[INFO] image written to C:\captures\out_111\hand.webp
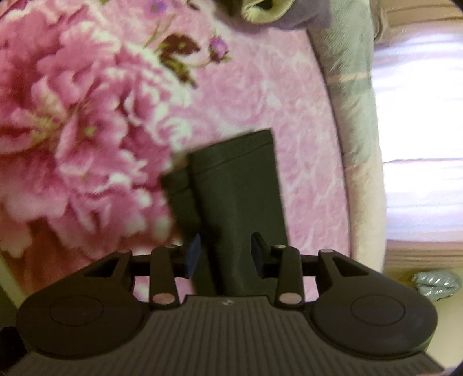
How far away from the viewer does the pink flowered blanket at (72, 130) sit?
approximately 11.8 cm
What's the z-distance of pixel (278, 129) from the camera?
approximately 31.8 cm
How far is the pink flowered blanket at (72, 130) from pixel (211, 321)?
approximately 14.4 cm
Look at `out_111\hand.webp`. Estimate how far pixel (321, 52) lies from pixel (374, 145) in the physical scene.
approximately 37.3 cm
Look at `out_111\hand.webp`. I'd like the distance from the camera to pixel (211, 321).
approximately 5.1 cm
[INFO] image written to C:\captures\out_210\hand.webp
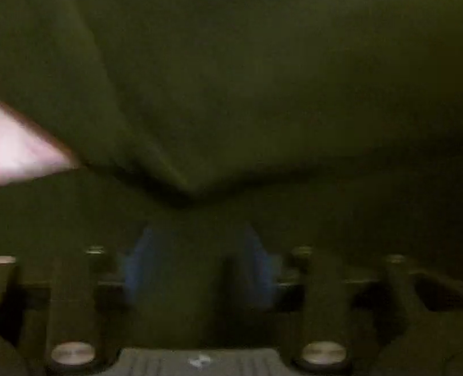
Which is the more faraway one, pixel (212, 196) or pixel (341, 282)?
pixel (212, 196)
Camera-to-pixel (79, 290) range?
approximately 8.2 cm
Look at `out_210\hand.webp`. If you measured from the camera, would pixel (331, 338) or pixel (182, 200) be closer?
pixel (331, 338)
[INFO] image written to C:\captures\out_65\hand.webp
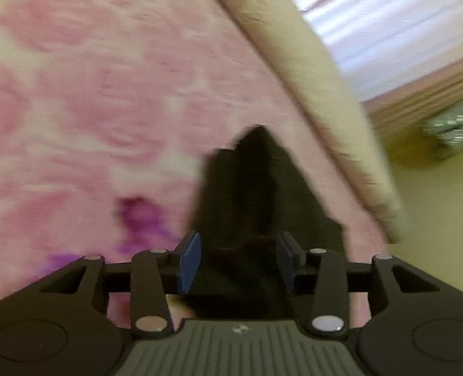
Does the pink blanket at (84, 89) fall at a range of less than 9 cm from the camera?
no
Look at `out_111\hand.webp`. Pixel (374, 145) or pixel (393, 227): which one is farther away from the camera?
pixel (393, 227)
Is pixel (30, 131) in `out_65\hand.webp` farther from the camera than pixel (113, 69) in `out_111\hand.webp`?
yes
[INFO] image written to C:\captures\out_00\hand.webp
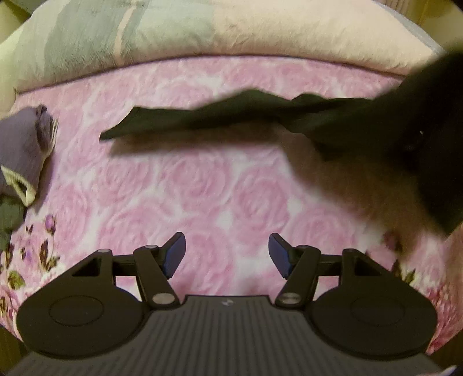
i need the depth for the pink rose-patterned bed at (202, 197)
approximately 32.8 cm
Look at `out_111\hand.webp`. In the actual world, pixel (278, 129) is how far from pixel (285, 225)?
approximately 14.4 cm
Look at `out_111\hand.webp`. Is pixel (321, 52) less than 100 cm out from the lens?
yes
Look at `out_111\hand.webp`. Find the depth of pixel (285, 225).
approximately 30.1 cm
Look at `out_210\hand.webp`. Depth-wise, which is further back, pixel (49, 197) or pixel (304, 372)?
pixel (49, 197)
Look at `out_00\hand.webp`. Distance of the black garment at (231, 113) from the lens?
approximately 35.8 cm
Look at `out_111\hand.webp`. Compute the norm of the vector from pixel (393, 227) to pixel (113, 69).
approximately 225.4 cm
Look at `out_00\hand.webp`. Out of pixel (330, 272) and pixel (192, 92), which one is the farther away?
pixel (192, 92)
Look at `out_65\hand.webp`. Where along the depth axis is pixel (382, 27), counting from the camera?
approximately 157.2 cm
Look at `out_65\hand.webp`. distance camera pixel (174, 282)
approximately 9.3 cm
